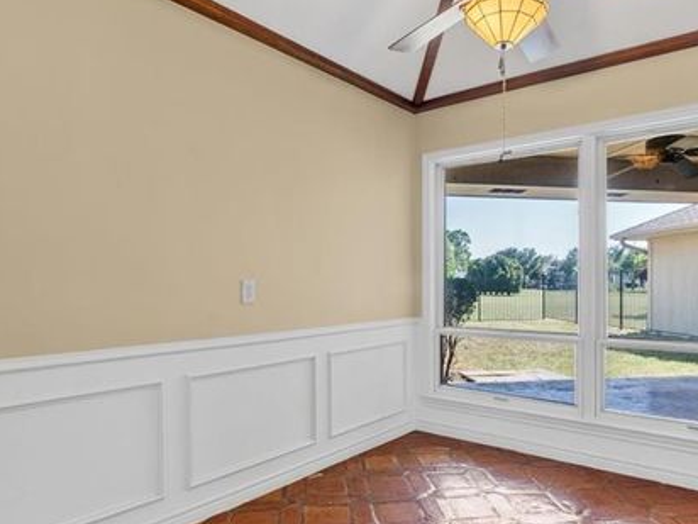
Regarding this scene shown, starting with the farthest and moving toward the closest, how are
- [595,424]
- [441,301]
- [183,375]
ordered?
[441,301]
[595,424]
[183,375]

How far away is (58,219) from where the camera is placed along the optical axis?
228cm

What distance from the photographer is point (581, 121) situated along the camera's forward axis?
11.1 feet

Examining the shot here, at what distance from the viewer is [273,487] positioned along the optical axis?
3040 mm

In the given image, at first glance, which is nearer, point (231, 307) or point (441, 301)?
point (231, 307)

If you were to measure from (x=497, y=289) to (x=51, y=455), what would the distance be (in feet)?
10.1

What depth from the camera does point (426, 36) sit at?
2464mm

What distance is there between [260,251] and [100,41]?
4.16 feet

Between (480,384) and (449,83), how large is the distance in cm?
234

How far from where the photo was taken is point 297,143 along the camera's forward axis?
334 centimetres

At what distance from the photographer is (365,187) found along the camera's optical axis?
3851 millimetres

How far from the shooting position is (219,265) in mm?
2856

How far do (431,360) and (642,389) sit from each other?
159 centimetres

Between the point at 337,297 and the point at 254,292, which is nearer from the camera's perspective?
the point at 254,292

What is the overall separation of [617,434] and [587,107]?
86.4 inches

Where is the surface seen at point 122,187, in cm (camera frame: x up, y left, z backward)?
(34, 106, -249)

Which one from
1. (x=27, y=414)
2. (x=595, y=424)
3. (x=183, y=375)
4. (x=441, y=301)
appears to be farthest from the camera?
(x=441, y=301)

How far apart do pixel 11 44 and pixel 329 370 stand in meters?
2.38

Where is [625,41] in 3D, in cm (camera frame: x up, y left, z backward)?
(136, -172, -313)

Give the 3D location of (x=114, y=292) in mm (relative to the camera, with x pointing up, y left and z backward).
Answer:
(-151, 1086, -2434)

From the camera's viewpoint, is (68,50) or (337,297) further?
(337,297)

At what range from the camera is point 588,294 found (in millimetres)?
3402

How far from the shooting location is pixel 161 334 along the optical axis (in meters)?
2.59
